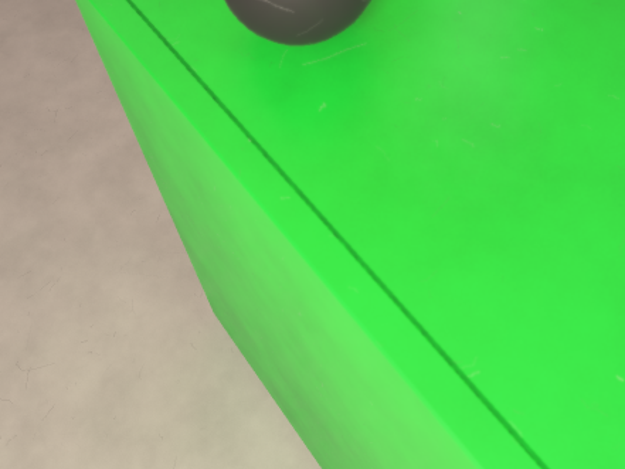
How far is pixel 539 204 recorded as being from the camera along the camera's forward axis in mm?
224

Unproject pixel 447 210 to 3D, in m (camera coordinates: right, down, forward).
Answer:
(0.045, -0.008, 0.225)

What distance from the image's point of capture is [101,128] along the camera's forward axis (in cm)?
80.0

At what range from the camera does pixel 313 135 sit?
0.244 metres

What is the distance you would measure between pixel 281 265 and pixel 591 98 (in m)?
0.129

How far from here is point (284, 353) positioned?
0.387 m

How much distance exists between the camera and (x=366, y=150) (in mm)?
239

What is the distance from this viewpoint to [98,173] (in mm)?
765

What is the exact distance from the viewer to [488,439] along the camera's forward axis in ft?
0.617

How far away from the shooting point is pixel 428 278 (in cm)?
21.3

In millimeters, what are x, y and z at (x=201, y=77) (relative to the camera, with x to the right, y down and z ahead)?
(-44, -63, 261)

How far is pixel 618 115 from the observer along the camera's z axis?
9.47 inches

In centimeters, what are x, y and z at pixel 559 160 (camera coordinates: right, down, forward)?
(8.4, -2.5, 23.2)
